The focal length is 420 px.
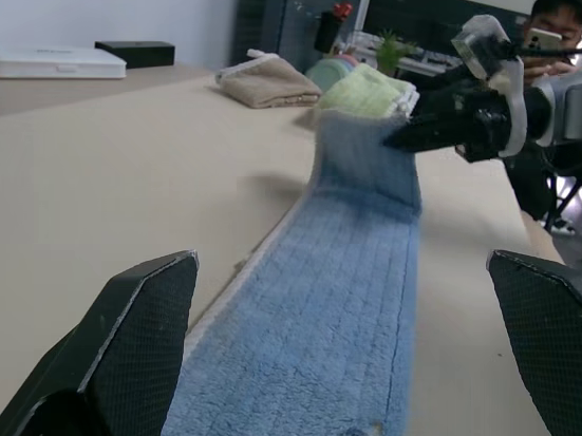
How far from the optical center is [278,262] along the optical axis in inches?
11.38

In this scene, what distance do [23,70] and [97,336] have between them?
65.7cm

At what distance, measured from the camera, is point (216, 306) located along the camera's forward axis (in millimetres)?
246

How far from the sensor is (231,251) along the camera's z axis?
1.005ft

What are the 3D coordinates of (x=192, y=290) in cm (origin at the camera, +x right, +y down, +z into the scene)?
(-2.3, 1.7, 10.0)

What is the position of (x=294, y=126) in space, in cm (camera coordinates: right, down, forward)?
(0.5, -14.5, 66.0)

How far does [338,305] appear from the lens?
0.858ft

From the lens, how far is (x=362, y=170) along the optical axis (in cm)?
42.4

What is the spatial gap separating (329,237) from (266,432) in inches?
7.29

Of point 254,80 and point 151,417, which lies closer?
point 151,417

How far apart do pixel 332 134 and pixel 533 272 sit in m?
0.35

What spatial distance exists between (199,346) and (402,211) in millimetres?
270

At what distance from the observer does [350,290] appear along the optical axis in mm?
279

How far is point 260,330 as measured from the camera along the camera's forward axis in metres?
0.23

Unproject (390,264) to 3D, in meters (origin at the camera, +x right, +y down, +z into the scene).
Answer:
(0.078, 0.037, 0.324)

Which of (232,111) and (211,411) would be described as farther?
(232,111)

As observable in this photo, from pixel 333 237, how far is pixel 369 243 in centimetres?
3.2

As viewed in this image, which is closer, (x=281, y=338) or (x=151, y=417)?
(x=151, y=417)

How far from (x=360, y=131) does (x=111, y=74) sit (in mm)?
475

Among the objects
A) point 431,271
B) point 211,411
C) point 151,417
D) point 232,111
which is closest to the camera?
point 151,417

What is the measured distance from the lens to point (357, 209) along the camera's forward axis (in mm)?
396

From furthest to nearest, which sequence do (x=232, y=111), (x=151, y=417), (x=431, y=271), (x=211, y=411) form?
(x=232, y=111), (x=431, y=271), (x=211, y=411), (x=151, y=417)

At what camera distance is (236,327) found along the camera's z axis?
22.7cm
